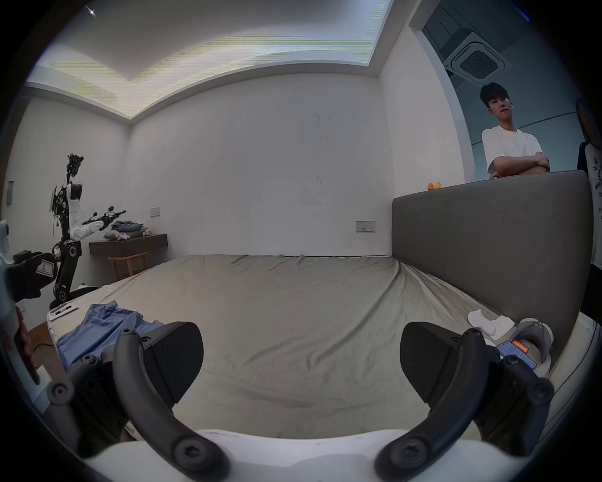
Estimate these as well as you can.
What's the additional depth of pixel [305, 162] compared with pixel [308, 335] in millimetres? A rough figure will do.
roughly 887 mm
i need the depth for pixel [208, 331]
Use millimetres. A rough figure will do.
roughly 458 mm
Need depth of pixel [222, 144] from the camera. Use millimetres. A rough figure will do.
roughly 1354 mm
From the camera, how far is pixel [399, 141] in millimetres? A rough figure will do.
roughly 1178 mm
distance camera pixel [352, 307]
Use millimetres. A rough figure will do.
roughly 616 mm
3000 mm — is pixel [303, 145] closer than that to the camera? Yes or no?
yes
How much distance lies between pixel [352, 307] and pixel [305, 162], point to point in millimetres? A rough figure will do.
roughly 1161 mm
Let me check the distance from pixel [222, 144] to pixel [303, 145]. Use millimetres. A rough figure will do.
roughly 730 mm
